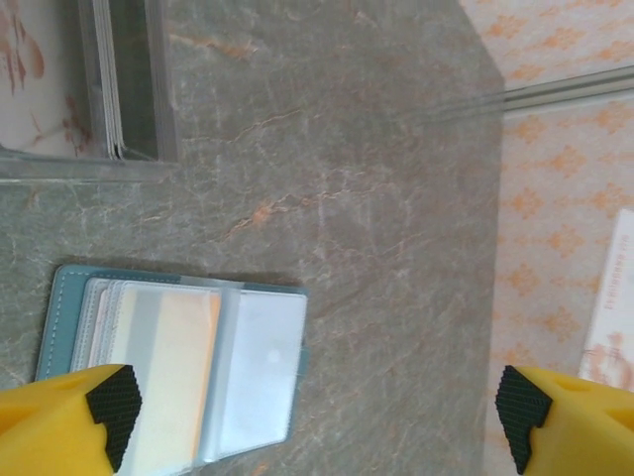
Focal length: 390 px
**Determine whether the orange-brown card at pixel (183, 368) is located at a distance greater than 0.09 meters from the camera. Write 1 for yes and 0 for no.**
1

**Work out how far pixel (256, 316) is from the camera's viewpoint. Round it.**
Approx. 0.23 meters

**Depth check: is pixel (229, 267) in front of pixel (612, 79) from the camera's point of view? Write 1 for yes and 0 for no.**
1

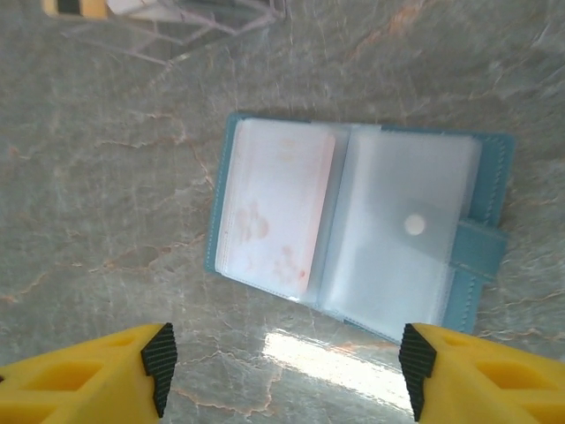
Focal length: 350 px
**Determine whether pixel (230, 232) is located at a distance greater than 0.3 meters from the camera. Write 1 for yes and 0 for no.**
0

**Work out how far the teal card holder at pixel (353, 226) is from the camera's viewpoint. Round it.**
Approx. 0.17 meters

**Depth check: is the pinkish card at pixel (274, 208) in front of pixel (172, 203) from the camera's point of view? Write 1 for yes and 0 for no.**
1

